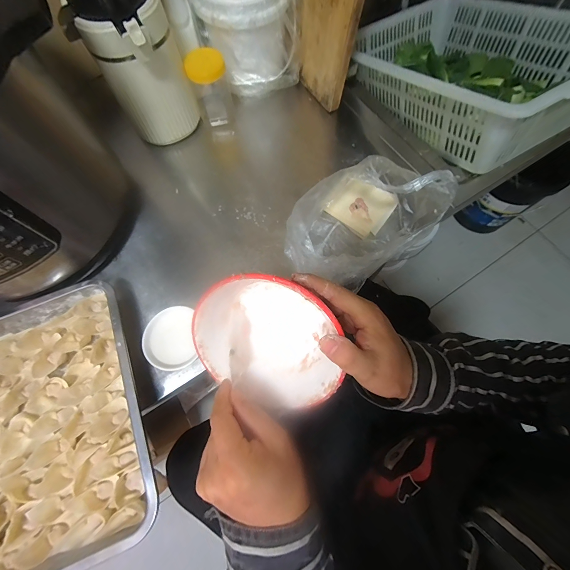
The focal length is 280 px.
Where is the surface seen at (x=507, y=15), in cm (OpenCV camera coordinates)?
(45.9, -55.7, 58.7)

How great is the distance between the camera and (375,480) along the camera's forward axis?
356 millimetres

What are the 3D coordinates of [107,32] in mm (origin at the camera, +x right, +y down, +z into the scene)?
(-235, -333, 376)

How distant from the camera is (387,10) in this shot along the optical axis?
67.4cm

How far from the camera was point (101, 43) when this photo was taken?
1.268 ft

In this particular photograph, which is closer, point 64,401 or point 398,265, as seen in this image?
point 64,401

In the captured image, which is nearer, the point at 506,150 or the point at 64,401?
the point at 64,401

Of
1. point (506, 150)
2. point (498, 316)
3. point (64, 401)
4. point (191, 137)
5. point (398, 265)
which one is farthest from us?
point (498, 316)

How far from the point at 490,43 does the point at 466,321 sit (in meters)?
0.90

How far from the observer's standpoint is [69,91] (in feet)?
1.62

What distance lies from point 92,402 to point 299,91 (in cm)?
68.5

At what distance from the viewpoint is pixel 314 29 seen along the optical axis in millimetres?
504

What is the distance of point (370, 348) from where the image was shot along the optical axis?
26.2 cm

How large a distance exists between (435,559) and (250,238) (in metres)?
0.44

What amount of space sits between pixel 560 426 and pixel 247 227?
46.0cm

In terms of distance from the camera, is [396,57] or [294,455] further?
[396,57]

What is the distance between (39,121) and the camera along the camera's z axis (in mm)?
348

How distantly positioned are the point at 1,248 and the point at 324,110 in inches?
22.72

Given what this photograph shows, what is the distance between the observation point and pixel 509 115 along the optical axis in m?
0.40

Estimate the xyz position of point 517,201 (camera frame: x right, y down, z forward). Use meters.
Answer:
(0.871, -0.312, 1.063)

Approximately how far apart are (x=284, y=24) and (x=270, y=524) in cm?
69.9

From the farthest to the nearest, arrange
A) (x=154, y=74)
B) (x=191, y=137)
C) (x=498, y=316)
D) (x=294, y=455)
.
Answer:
(x=498, y=316)
(x=191, y=137)
(x=154, y=74)
(x=294, y=455)

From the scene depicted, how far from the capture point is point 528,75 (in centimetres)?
60.7
